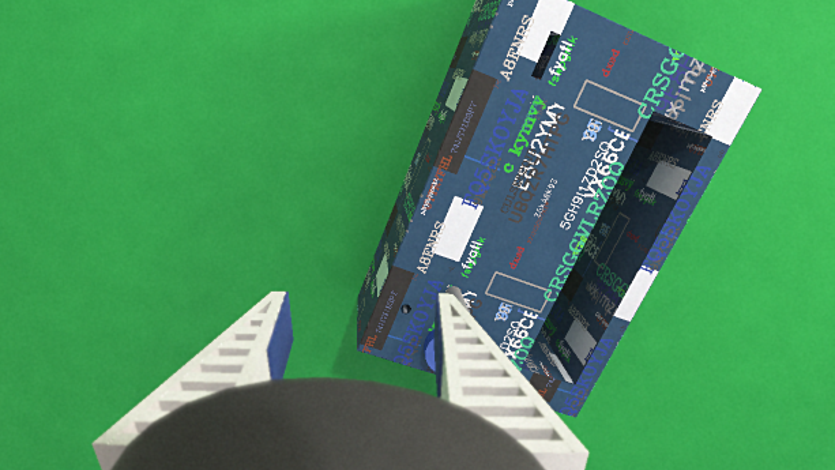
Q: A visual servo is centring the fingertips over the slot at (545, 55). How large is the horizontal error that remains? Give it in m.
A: 0.094 m
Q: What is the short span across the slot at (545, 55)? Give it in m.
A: 0.004 m
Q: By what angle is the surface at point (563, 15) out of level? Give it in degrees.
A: 0 degrees
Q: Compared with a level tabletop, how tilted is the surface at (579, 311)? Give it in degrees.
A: 90 degrees
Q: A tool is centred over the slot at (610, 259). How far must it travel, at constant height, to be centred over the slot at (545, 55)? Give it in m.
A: 0.091 m
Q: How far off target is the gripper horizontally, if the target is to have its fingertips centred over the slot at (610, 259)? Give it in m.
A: 0.109 m
